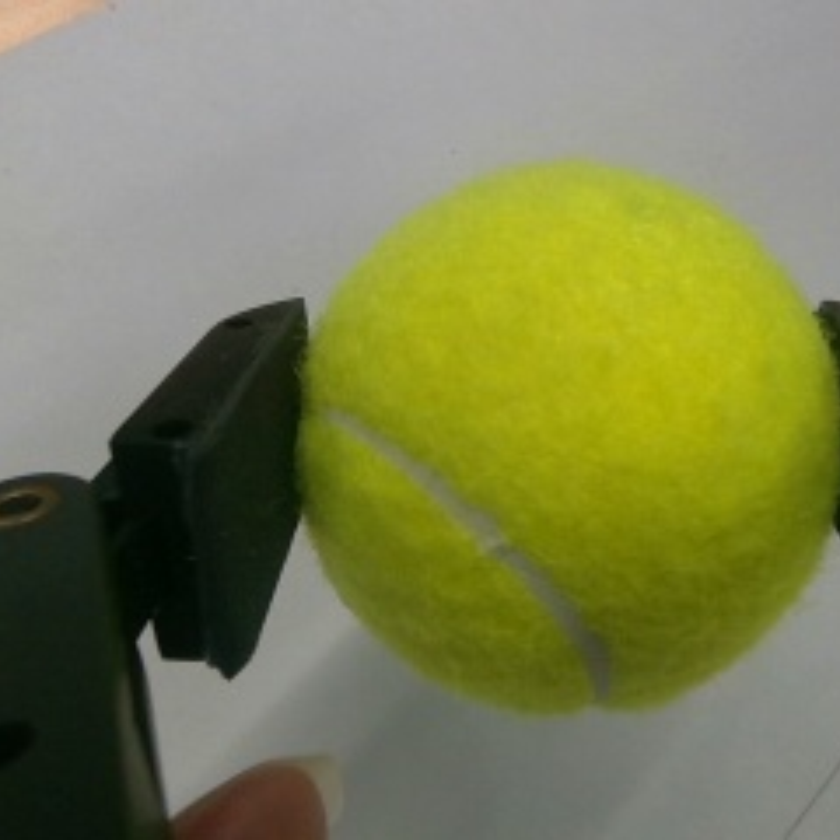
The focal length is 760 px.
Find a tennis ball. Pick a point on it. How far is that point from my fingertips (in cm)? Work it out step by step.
Where the fingertips would meet: pixel (544, 387), depth ≈ 10.8 cm
Tennis ball: pixel (568, 425), depth ≈ 7.9 cm
Forward = object depth − fingertip depth = 7.9 − 10.8 = -2.9 cm
Right of the fingertips ≈ 0.1 cm
Down from the fingertips ≈ 0.5 cm
Distance = √(forward² + right² + down²) = √((-2.9)² + 0.1² + 0.5²) = 2.9 cm
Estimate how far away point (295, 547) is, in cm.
17.9
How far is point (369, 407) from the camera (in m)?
0.088
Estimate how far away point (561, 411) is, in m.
0.080
